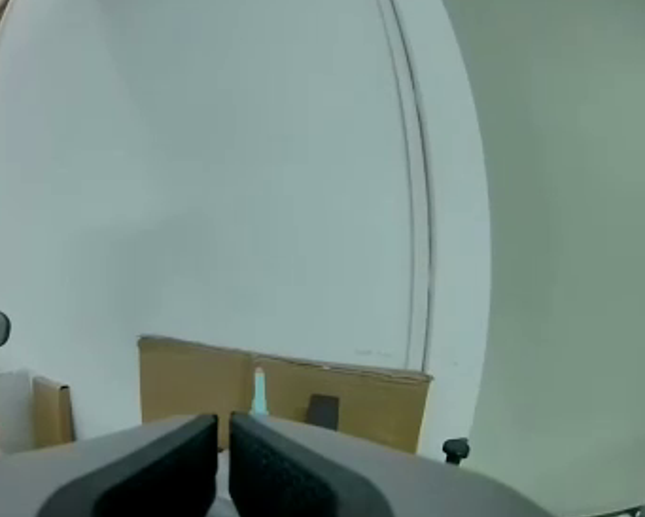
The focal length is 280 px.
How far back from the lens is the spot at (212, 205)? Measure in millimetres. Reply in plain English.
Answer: It's roughly 557 mm from the lens.
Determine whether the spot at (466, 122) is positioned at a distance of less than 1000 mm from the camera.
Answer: Yes.
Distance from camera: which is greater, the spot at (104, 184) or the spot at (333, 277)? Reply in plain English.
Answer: That's the spot at (104, 184).
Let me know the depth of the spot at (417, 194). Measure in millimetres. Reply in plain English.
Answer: Its depth is about 498 mm.
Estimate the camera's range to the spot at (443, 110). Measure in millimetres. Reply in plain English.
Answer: Estimated at 477 mm.
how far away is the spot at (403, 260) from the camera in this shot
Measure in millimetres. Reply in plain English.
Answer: 502 mm from the camera.
